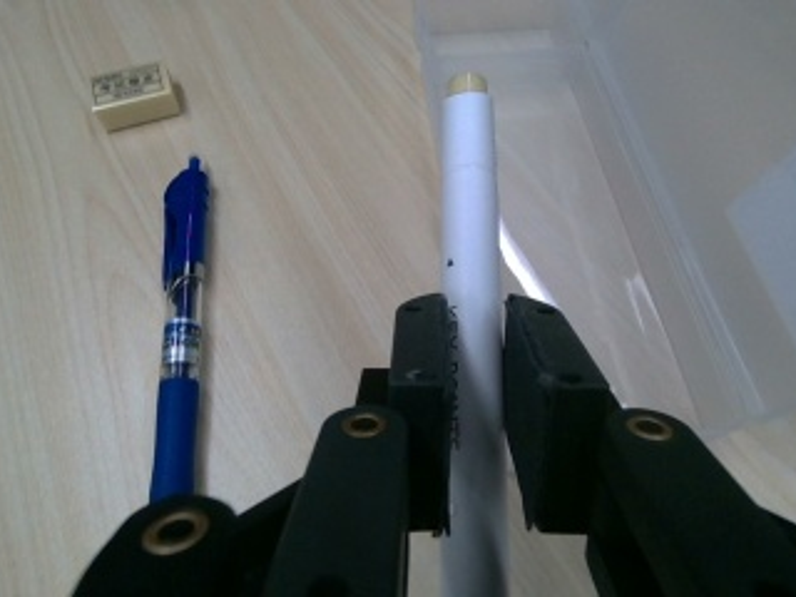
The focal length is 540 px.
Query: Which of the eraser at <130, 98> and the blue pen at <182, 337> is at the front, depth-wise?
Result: blue pen
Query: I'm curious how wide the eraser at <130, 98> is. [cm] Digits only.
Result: 3.2
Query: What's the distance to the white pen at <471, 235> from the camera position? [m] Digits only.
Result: 0.101
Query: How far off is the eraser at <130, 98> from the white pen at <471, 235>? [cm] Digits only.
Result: 18.9
